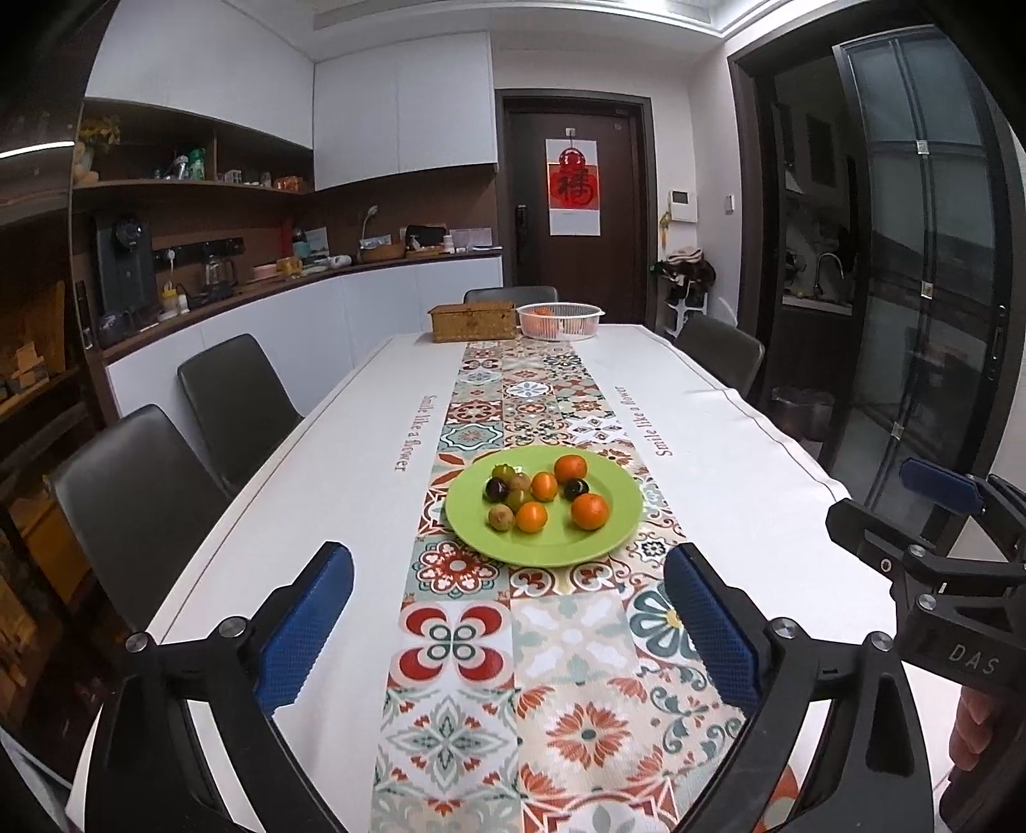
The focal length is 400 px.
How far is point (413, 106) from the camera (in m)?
1.497
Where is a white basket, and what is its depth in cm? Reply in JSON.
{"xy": [568, 322], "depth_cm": 109.3}
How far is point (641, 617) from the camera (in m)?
0.304
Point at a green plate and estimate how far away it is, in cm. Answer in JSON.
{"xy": [561, 544], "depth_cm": 38.7}
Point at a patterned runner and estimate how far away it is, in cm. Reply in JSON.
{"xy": [550, 701], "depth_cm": 24.3}
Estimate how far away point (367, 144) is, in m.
1.587
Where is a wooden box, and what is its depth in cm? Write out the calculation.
Location: (454, 322)
Endpoints: (432, 324), (515, 319)
Size in pixels = sqrt((515 - 432)^2 + (324 - 319)^2) = 83 px
Physical size: about 25.1 cm
Distance = focal length * physical size / size in pixels = 400 * 25.1 / 83 = 121.0 cm
